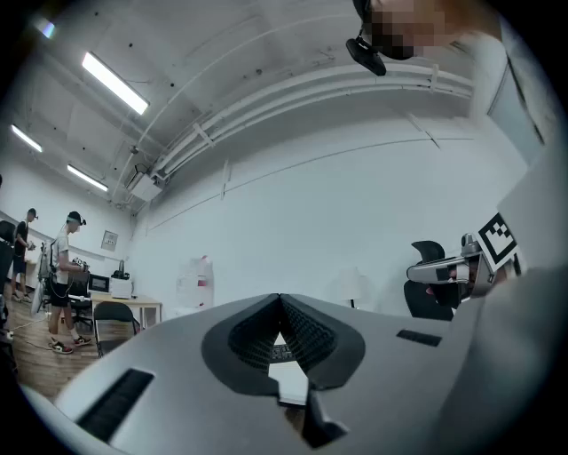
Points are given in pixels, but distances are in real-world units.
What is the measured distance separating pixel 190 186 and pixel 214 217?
1.232m

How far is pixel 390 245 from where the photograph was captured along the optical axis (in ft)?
2.502

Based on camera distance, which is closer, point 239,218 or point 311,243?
point 311,243

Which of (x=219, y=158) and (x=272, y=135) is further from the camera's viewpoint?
(x=219, y=158)

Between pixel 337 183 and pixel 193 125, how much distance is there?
1776mm

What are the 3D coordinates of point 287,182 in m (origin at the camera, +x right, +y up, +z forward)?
(0.039, 0.432, 1.260)

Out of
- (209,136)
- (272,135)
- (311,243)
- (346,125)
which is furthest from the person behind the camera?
(272,135)

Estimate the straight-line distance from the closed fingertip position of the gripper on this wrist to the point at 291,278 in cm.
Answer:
90.0

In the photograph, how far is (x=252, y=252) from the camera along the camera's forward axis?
1.148m

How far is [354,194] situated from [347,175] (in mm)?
197

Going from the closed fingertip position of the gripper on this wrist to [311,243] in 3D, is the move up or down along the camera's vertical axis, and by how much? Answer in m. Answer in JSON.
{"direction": "down", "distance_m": 0.072}

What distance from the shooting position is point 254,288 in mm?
1030

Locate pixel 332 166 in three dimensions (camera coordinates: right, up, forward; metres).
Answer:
(0.453, 0.557, 1.130)

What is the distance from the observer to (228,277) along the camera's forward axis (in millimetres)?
1158

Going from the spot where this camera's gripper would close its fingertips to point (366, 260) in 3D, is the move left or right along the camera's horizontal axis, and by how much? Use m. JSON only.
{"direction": "right", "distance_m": 0.547}

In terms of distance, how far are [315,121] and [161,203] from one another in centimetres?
367.9

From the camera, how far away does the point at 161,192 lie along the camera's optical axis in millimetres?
2802

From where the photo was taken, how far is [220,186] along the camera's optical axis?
66.22 inches

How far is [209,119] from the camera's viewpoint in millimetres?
1236

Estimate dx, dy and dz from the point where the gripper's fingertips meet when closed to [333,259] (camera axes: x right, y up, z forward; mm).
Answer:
(341, -169, 776)

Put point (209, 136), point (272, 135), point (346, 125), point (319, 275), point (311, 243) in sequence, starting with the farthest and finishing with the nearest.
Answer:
point (272, 135) > point (209, 136) > point (346, 125) > point (311, 243) > point (319, 275)

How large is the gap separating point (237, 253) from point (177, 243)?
1.253 meters

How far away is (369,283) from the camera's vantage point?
745mm

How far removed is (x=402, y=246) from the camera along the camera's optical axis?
0.728m

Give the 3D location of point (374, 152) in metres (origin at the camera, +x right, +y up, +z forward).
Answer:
(0.859, 0.700, 1.013)

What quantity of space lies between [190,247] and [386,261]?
6.734 ft

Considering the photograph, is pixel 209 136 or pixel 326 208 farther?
pixel 209 136
